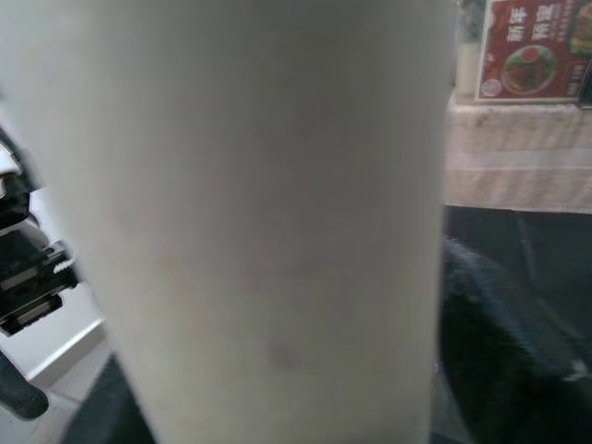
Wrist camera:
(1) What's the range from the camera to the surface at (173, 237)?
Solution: Approximately 1.9 inches.
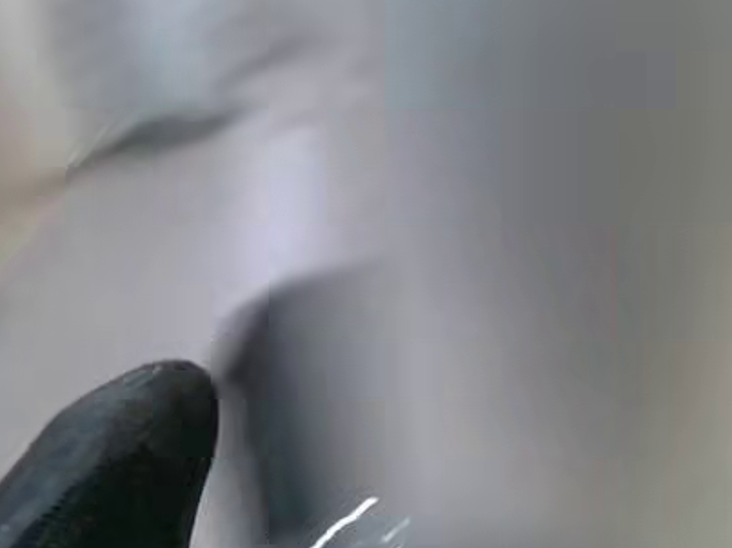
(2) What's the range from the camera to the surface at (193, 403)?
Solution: Approximately 3.5 inches.
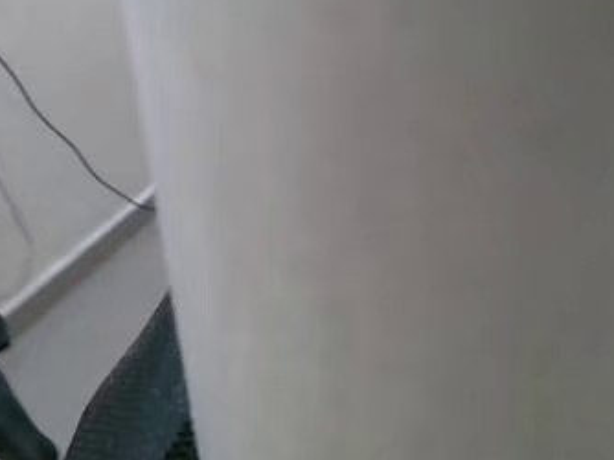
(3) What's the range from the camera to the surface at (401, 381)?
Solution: Approximately 2.2 inches.
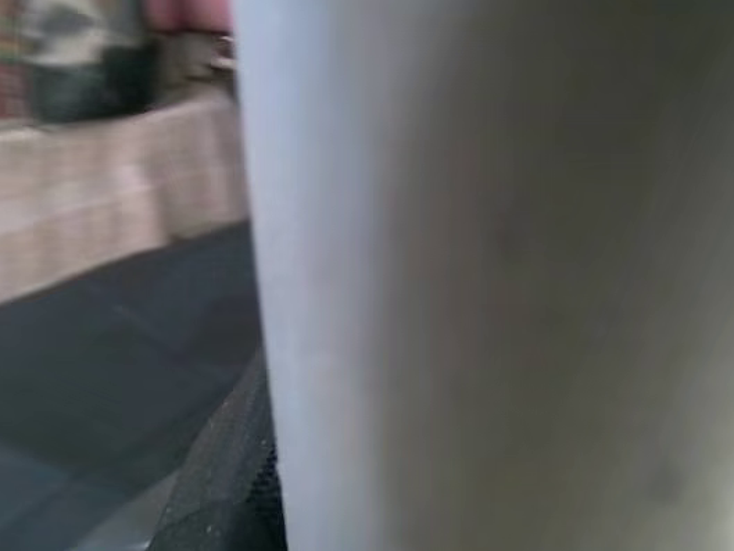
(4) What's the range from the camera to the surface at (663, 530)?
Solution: Approximately 2.3 inches.
